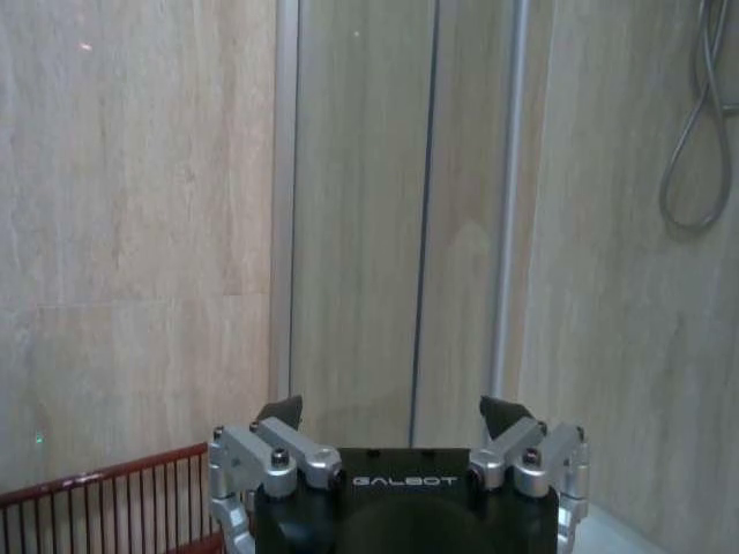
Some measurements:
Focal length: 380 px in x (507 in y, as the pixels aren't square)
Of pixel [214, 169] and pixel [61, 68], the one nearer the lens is pixel [61, 68].
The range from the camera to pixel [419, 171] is 41 centimetres.
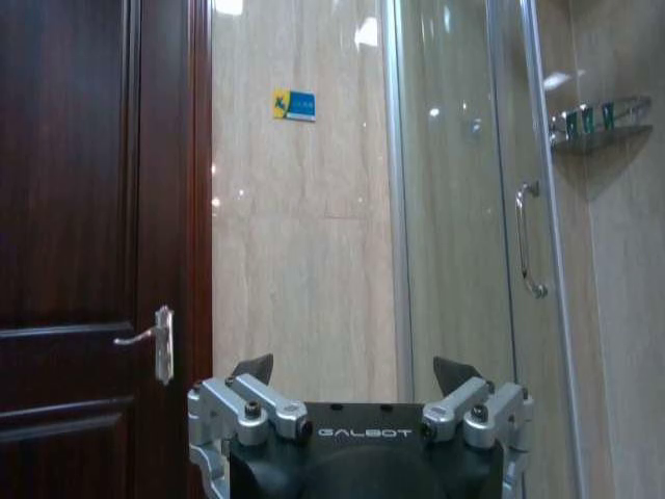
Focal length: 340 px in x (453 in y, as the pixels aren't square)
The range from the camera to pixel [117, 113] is 88 centimetres.
